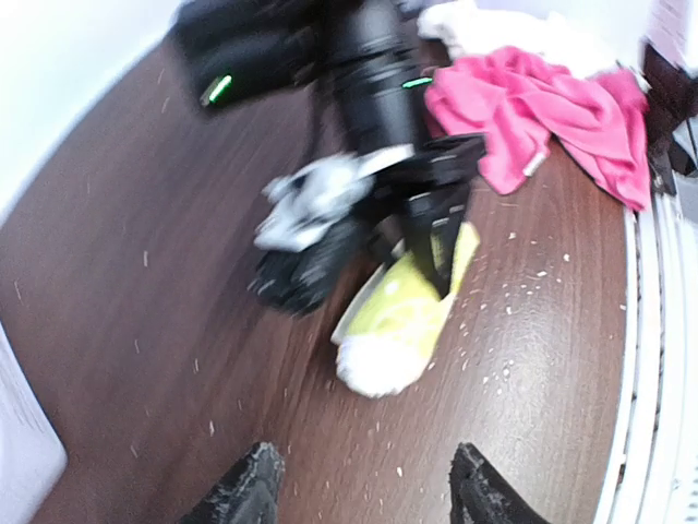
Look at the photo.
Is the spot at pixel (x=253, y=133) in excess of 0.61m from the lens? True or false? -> False
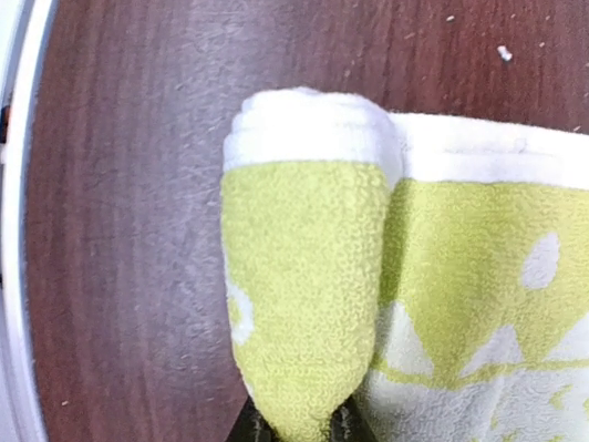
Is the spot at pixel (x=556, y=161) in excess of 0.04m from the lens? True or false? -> True
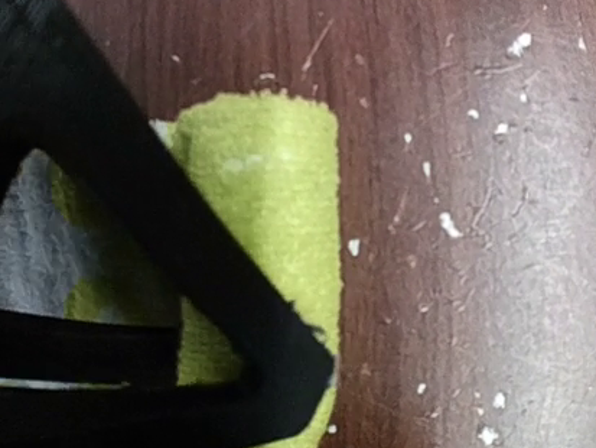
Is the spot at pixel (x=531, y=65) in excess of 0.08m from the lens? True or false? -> True
